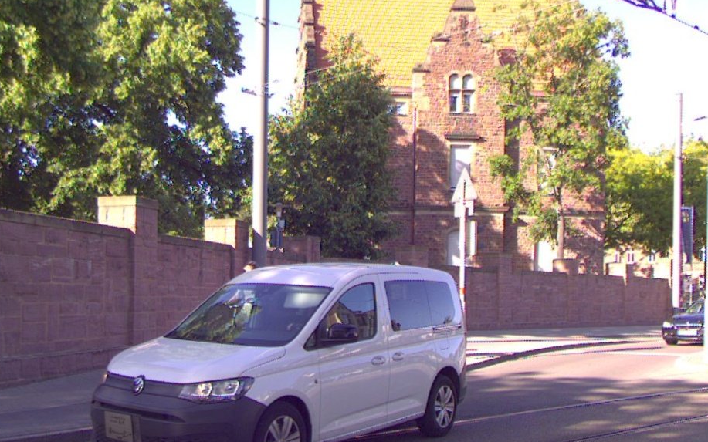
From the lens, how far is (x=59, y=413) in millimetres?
7640

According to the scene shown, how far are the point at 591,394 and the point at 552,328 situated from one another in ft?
51.0

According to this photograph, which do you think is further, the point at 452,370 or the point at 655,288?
the point at 655,288

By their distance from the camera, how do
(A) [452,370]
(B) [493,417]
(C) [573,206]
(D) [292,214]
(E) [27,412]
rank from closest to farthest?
(E) [27,412], (A) [452,370], (B) [493,417], (D) [292,214], (C) [573,206]

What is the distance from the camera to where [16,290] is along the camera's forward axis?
9.83 metres

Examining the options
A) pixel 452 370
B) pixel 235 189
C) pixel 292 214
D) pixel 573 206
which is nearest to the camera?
pixel 452 370

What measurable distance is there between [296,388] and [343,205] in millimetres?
19691

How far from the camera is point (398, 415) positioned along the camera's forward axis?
7533mm

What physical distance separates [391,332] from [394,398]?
647 millimetres

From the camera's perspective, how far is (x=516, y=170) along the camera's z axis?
135 feet

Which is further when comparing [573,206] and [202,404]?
[573,206]

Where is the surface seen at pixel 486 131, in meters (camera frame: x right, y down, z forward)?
(7.43, -4.85, 45.28)

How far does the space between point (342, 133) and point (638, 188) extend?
142 ft

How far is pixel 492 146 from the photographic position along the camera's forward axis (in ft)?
149

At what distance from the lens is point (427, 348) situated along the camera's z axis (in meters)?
8.01

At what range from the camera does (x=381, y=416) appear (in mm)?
7312

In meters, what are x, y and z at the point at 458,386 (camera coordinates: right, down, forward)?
(1.15, 1.79, 8.62)

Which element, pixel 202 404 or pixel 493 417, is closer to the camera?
pixel 202 404

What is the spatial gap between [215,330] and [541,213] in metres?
35.3

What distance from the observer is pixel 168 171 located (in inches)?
1303

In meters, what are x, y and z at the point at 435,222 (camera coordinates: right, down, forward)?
(4.51, 0.14, 44.37)

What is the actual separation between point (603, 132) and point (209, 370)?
1442 inches

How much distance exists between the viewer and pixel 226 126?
36.0 meters
